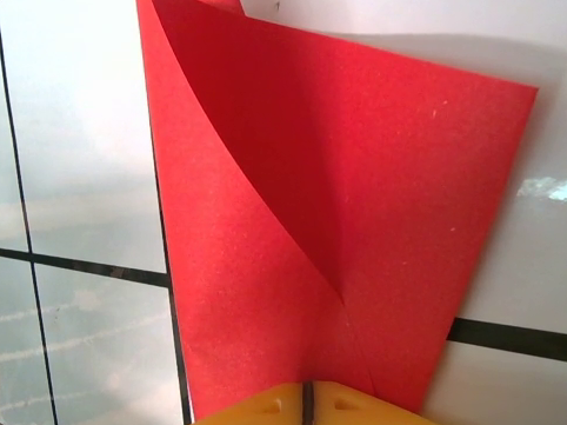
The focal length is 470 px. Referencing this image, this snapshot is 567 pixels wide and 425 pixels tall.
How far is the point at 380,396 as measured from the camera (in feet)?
0.26

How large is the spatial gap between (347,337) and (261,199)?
0.094 ft

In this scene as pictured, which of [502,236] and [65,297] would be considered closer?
[502,236]

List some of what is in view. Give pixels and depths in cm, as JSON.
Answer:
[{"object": "folded red sheet", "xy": [312, 172], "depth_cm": 8.1}]

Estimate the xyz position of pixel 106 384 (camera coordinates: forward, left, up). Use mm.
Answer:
(159, 61, -59)

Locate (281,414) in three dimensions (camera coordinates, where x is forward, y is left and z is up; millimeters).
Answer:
(74, 0, -33)

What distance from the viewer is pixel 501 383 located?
6.7cm

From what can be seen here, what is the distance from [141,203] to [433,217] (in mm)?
86

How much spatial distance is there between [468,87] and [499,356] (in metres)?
0.04

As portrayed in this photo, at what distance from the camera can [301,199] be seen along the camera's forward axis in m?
0.08

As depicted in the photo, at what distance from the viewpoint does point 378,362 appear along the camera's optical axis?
78mm

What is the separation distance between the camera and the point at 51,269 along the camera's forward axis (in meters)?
0.18

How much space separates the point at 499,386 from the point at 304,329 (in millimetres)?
34

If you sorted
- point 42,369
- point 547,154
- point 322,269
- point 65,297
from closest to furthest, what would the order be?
1. point 547,154
2. point 322,269
3. point 65,297
4. point 42,369

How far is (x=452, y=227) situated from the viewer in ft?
0.22

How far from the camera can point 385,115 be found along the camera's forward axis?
0.236 feet

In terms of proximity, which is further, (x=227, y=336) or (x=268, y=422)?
(x=227, y=336)

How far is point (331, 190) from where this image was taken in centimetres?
8.0
